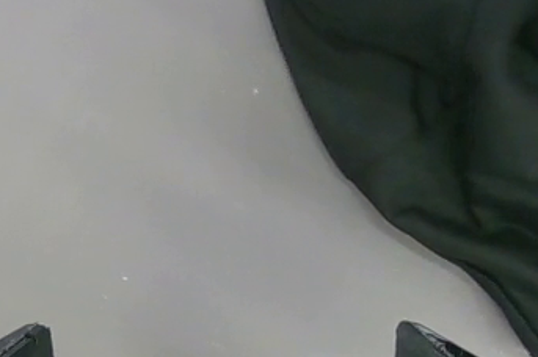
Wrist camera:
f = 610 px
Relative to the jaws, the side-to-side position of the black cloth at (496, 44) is ten centimetres right.
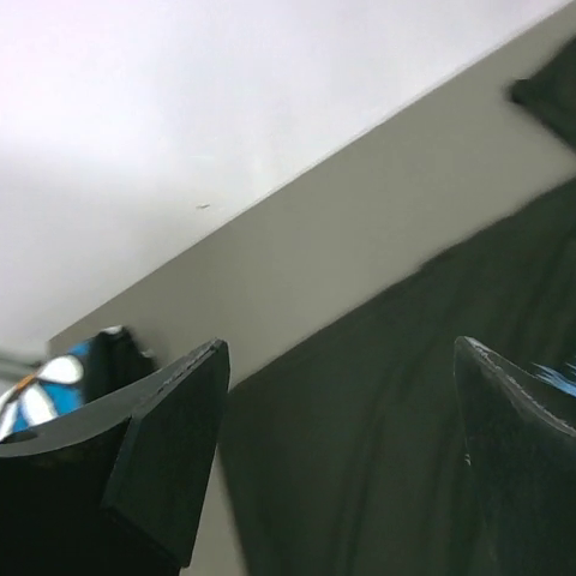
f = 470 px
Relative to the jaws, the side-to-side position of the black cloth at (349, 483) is one centimetre right.
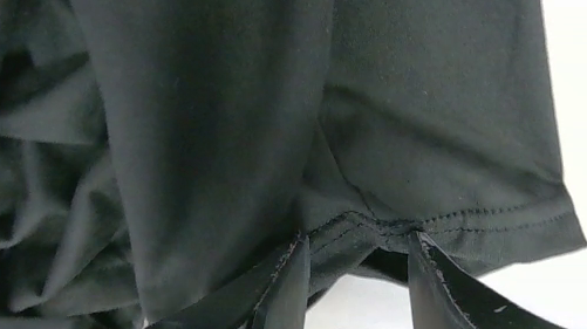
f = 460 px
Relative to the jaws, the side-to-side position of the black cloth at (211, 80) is four centimetres left.
